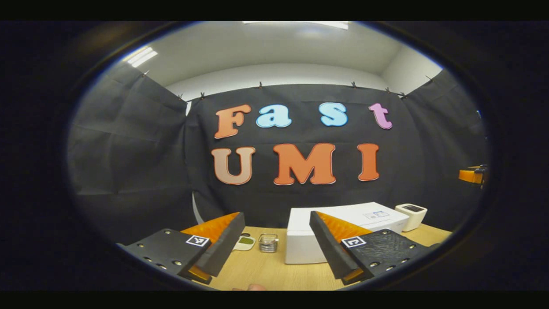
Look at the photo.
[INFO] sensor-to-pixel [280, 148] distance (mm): 860
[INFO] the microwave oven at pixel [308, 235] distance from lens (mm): 320
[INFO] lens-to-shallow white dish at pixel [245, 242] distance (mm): 607
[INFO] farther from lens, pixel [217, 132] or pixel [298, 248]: pixel [217, 132]
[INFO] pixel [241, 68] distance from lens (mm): 1291
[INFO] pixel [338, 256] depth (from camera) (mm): 62
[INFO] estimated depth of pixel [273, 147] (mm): 876
